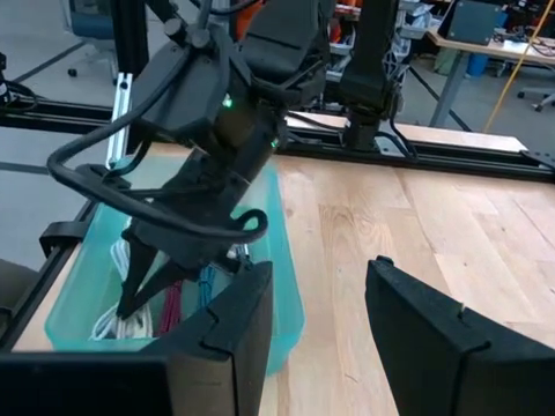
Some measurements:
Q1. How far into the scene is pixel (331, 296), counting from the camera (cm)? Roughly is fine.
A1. approx. 39 centimeters

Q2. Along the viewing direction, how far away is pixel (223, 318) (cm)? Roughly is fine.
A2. approx. 7 centimeters

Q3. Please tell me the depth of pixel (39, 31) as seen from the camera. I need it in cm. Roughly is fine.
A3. approx. 360 centimeters

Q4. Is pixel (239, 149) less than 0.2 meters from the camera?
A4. no

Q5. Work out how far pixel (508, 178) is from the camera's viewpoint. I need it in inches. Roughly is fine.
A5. approx. 25 inches

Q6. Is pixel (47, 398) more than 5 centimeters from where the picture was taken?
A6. no

